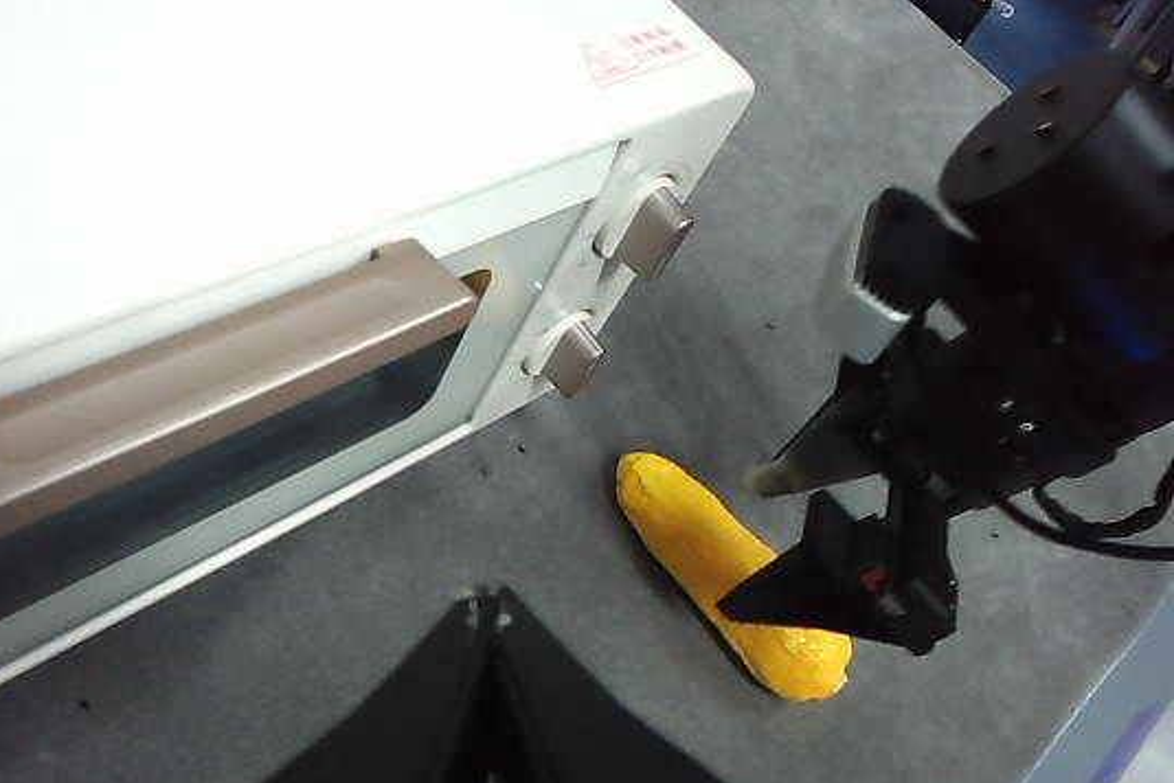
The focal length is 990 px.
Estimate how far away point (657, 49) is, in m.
0.321
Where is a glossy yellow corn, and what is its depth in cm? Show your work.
Location: (687, 529)
Edge pixels: (628, 454), (833, 695)
Span in the image = √((833 − 628)² + (695 − 454)²) = 316 px
Real span ≈ 13.5 cm
Distance from the camera = focal length × real span ÷ span in the image = 990 × 13.5 ÷ 316 = 42.3 cm
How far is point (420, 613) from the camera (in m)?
0.414
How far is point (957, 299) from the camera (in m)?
0.328
